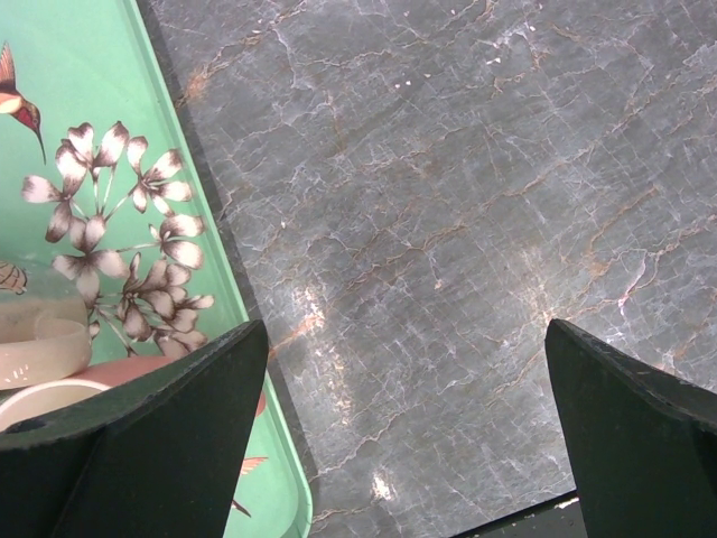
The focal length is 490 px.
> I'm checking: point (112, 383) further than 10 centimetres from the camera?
Yes.
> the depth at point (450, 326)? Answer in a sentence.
Point (450, 326) sits 31.2 centimetres from the camera.
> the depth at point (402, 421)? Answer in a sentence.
The estimated depth of point (402, 421) from the camera is 31.4 centimetres.
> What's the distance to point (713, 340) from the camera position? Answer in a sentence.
Along the camera's viewing axis, point (713, 340) is 30.0 centimetres out.
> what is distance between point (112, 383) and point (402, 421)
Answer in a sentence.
The 3D distance between point (112, 383) and point (402, 421) comes to 17.2 centimetres.
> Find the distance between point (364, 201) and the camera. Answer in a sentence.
Point (364, 201) sits 31.5 centimetres from the camera.
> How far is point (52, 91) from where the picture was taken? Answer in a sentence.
From the lens, point (52, 91) is about 32.2 centimetres away.
